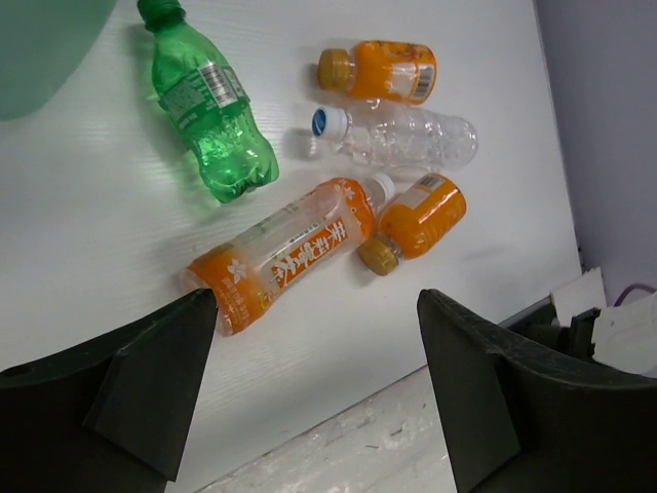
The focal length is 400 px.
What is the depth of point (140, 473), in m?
0.094
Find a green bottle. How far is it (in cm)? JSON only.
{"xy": [203, 98], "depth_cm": 28.4}
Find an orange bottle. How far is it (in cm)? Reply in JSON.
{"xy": [393, 71], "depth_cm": 39.3}
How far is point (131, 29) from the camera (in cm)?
31.0
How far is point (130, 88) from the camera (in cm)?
30.7
